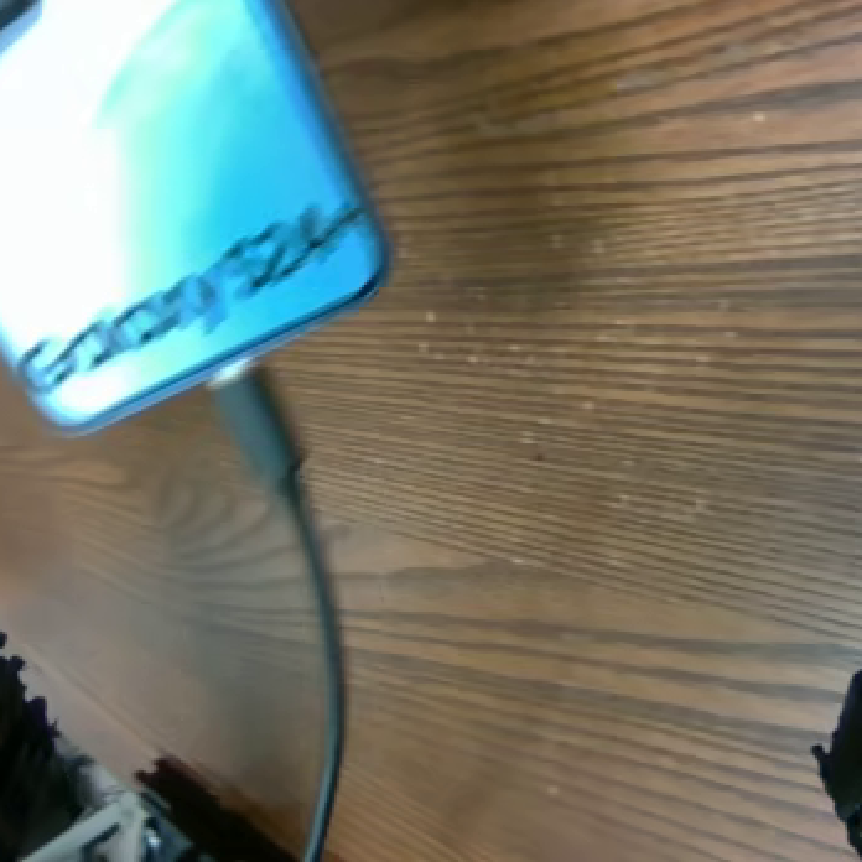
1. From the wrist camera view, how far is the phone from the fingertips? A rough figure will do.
10cm
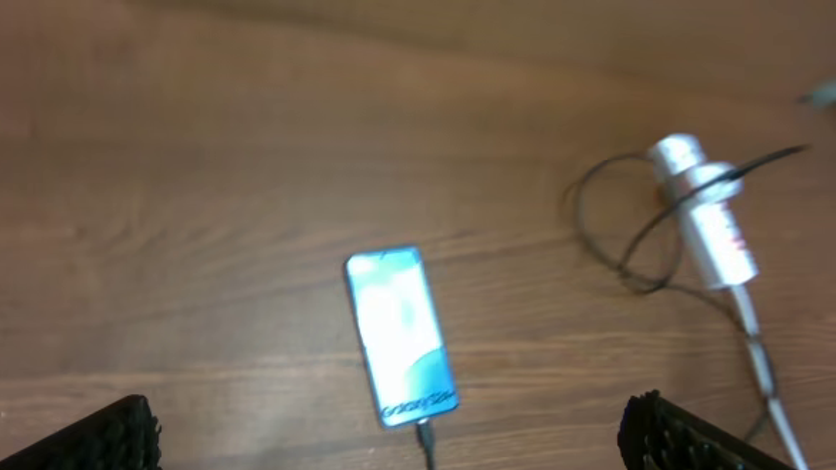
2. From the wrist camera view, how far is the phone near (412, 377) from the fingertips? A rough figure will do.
33cm
